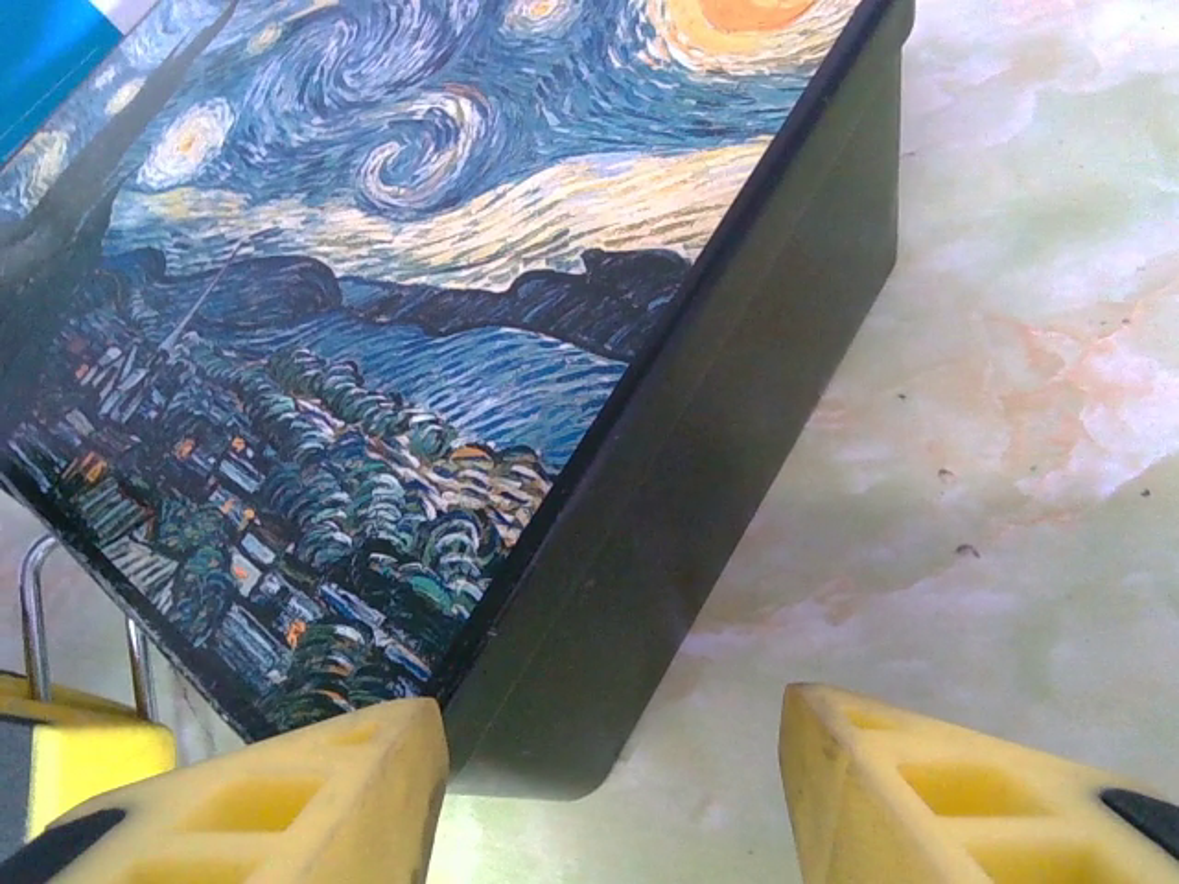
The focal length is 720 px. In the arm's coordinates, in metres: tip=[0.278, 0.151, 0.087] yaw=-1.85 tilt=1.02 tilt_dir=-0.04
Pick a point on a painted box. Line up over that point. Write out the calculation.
Painted box: at (431, 321)
Where the gripper would land: (738, 781)
Error right in the image ~ -0.027 m
Error up in the image ~ 0.067 m
Image right, in the arm's axes = (cos(yaw), sin(yaw)) = (cos(-1.85), sin(-1.85)) = (-0.276, -0.961)
Image up, in the arm's axes = (-sin(yaw), cos(yaw)) = (0.961, -0.276)
Move = error right * image right + error up * image up = -0.027 * (-0.276, -0.961) + 0.067 * (0.961, -0.276) = (0.072, 0.007) m
New position = tip + move = (0.278, 0.151) + (0.072, 0.007) = (0.350, 0.158) m
Length of the move = sqrt(0.072**2 + 0.007**2) = 0.072 m
Lined up before moving (within 0.02 m)? 0.072 >= 0.02, so no
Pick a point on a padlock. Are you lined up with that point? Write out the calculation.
Padlock: at (70, 744)
Where the gripper would land: (738, 781)
Error right in the image ~ -0.119 m
Error up in the image ~ 0.006 m
Image right, in the arm's axes = (cos(yaw), sin(yaw)) = (cos(-1.85), sin(-1.85)) = (-0.276, -0.961)
Image up, in the arm's axes = (-sin(yaw), cos(yaw)) = (0.961, -0.276)
Move = error right * image right + error up * image up = -0.119 * (-0.276, -0.961) + 0.006 * (0.961, -0.276) = (0.039, 0.113) m
New position = tip + move = (0.278, 0.151) + (0.039, 0.113) = (0.317, 0.264) m
Length of the move = sqrt(0.039**2 + 0.113**2) = 0.120 m
Lined up (within 0.02 m)? 0.120 >= 0.02, so no
